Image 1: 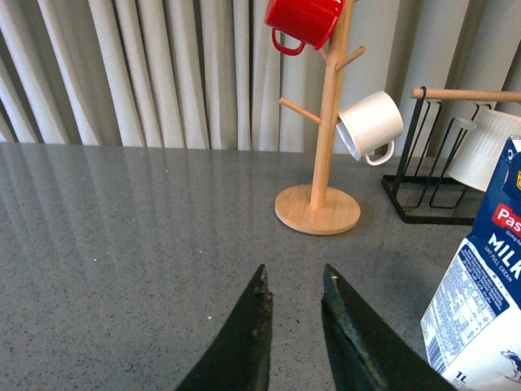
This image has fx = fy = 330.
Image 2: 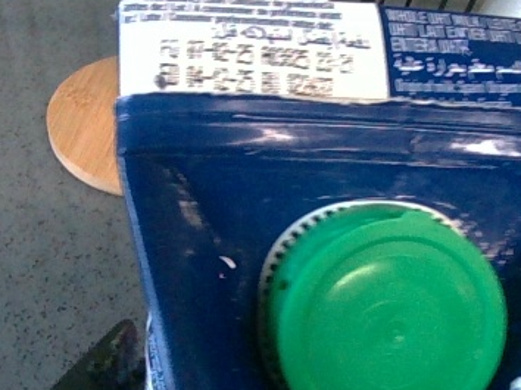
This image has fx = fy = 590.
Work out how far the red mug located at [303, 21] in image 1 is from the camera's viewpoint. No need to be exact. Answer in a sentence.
It's roughly 334 mm from the lens.

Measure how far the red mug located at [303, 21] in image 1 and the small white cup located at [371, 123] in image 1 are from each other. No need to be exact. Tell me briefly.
Estimated: 149 mm.

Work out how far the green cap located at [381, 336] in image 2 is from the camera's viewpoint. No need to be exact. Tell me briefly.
65 mm or so.

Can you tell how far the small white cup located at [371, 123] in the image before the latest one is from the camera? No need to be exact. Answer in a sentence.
It's roughly 405 mm from the lens.

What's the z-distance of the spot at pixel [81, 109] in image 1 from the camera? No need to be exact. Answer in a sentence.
Its depth is about 665 mm.

